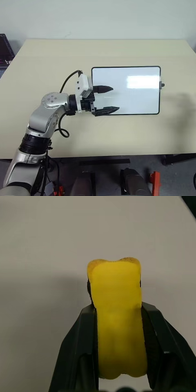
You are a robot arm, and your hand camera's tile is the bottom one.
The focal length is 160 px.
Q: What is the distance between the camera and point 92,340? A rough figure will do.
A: 0.06 m
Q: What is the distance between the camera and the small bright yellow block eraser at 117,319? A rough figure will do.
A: 0.08 m
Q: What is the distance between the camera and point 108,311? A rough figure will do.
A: 0.08 m
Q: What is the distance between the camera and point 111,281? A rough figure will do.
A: 0.09 m
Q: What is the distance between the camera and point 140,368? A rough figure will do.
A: 0.07 m
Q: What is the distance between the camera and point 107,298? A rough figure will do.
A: 0.09 m
